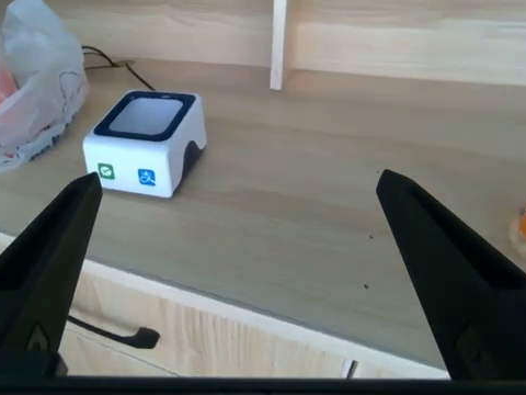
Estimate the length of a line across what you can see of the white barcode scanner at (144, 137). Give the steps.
Actual size ≈ 10.6 cm
Endpoints: (106, 115), (193, 166)
Apparent size = √((193 - 106)² + (166 - 115)²) = 101 px
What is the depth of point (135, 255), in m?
0.302
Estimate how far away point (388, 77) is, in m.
0.582
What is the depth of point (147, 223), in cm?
33.5
